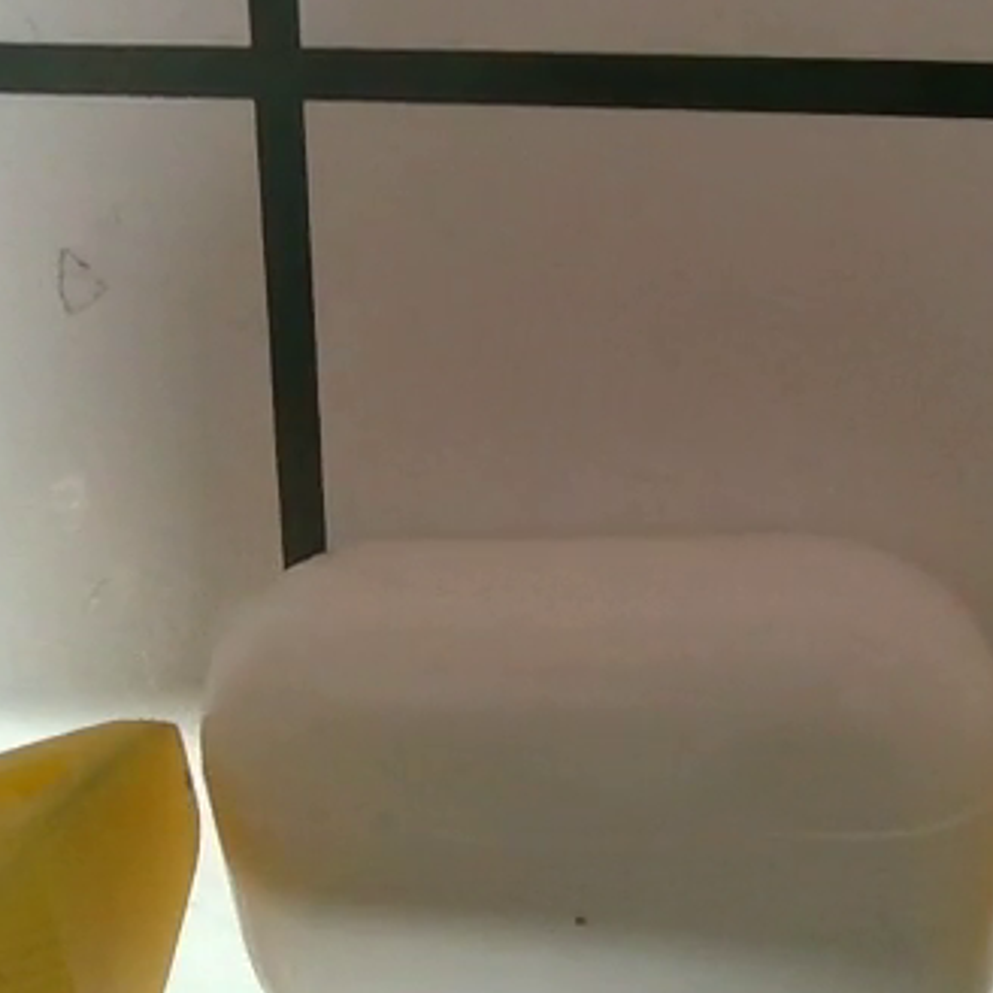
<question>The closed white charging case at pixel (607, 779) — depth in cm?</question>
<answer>~8.3 centimeters.</answer>
